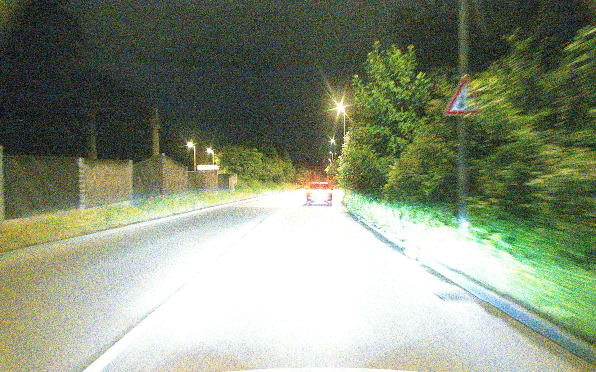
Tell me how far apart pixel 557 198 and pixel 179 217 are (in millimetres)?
17296

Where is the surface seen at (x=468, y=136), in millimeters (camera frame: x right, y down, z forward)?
(3860, -1040, 11689)

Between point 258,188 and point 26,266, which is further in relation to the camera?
point 258,188

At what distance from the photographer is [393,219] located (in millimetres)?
13809

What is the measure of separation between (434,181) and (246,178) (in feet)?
141

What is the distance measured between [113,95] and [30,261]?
6927cm

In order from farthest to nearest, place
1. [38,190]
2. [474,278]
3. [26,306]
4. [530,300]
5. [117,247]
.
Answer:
[38,190] > [117,247] > [474,278] > [26,306] > [530,300]

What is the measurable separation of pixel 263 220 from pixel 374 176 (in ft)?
15.8

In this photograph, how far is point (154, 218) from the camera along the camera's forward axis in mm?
18934

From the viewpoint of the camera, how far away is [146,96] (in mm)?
61289

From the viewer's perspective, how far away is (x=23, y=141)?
134 feet

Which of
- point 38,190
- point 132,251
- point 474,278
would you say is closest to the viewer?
point 474,278

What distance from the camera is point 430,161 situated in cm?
1259

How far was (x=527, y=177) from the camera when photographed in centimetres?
828

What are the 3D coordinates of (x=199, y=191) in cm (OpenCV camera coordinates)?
(-621, 49, 3000)

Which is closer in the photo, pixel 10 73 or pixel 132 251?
pixel 132 251

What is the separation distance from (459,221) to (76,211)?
10.7 meters

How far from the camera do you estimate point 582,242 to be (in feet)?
19.9

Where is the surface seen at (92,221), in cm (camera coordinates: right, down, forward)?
(-604, 105, 1442)

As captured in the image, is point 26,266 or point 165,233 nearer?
point 26,266

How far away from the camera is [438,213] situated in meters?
12.6

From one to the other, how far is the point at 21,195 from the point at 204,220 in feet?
27.5

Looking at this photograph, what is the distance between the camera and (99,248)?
454 inches
